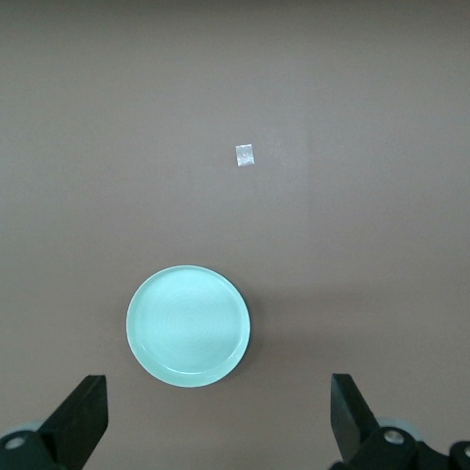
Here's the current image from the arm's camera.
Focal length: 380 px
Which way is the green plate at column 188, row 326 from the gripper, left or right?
Left
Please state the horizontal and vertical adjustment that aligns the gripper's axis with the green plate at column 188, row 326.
7.5 centimetres to the left and 10.6 centimetres down
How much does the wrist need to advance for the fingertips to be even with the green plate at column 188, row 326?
40.4 centimetres
